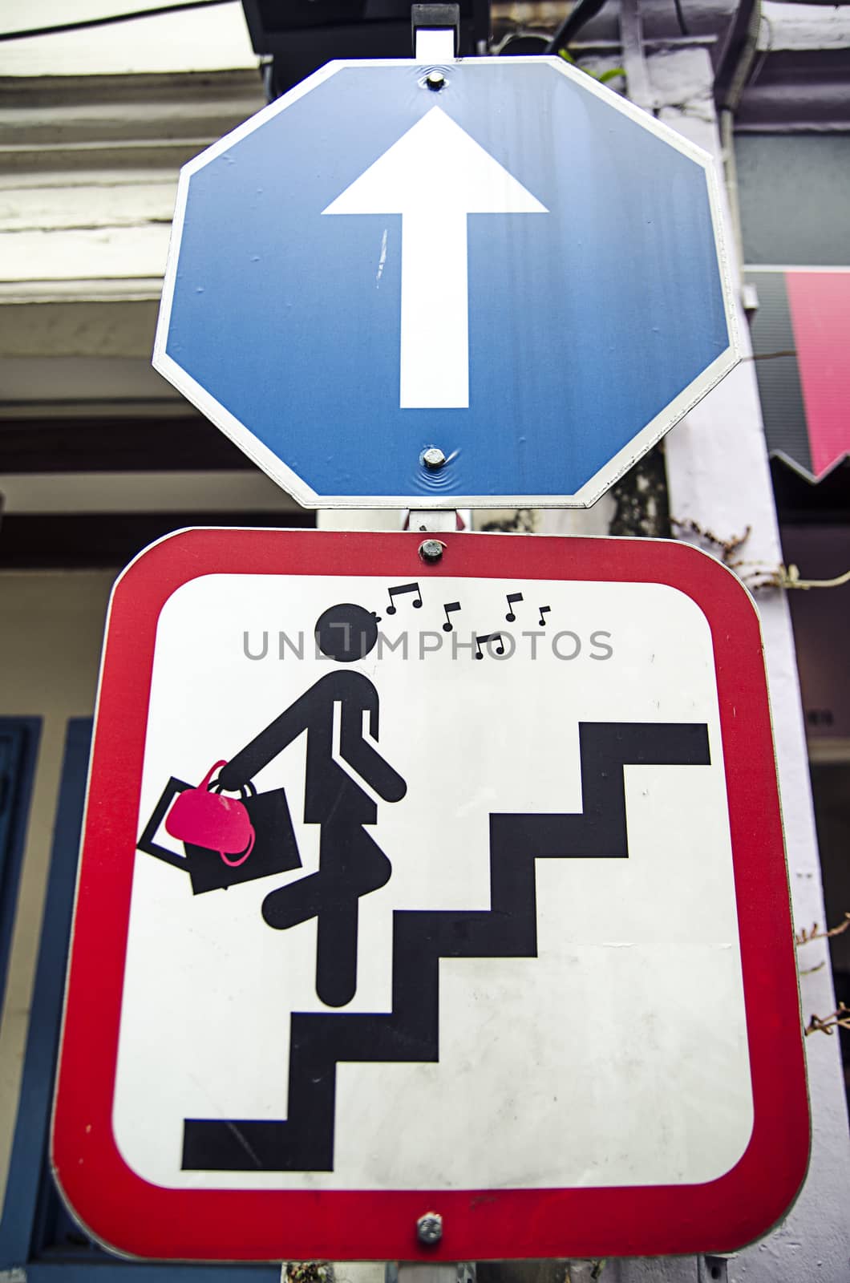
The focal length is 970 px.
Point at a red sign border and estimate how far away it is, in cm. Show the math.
Position in the image: (397, 1212)
Endpoints: (68, 1017), (782, 878)
Size in pixels = √((782 - 68)² + (1017 - 878)²) = 727 px
Physical size ≈ 55.3 cm
Depth = focal length · physical size / size in pixels = 970 · 55.3 / 727 = 73.8 cm
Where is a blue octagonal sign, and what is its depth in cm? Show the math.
Position in the image: (447, 284)
Endpoints: (164, 294), (724, 273)
Size in pixels = √((724 - 164)² + (294 - 273)²) = 560 px
Physical size ≈ 53.2 cm
Depth = focal length · physical size / size in pixels = 970 · 53.2 / 560 = 92.2 cm
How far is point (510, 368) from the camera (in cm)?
89.6
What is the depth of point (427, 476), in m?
0.851
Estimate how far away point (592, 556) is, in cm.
85.6
